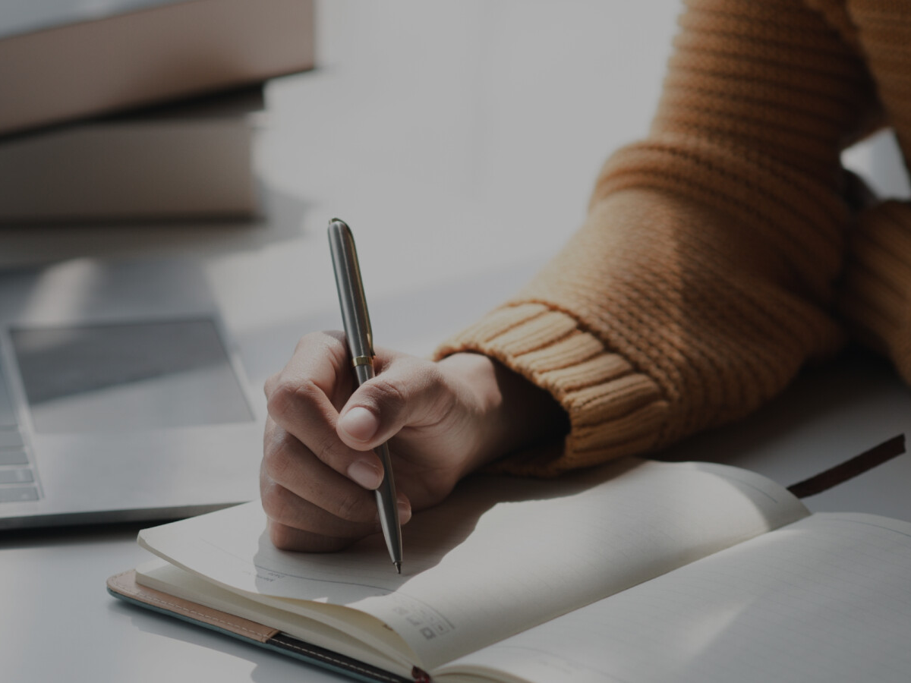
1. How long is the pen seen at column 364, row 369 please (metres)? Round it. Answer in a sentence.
The span of the pen seen at column 364, row 369 along its longest direction is 0.12 meters.
